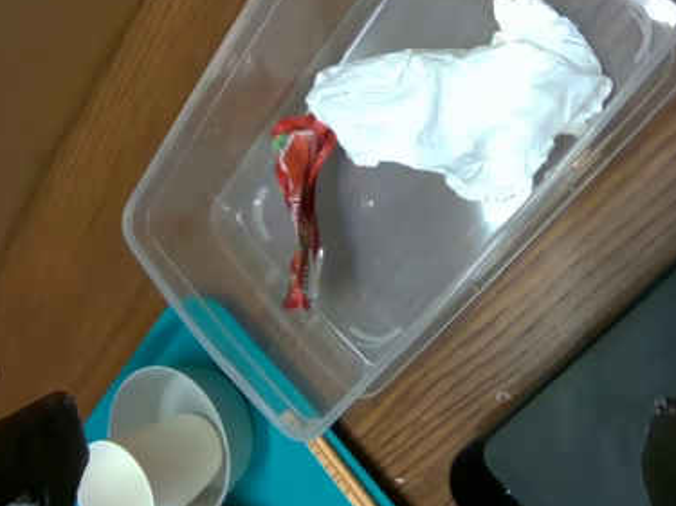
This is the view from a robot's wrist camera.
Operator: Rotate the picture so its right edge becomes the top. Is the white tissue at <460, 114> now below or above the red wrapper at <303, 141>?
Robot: above
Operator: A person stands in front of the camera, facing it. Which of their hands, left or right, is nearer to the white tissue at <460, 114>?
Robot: left
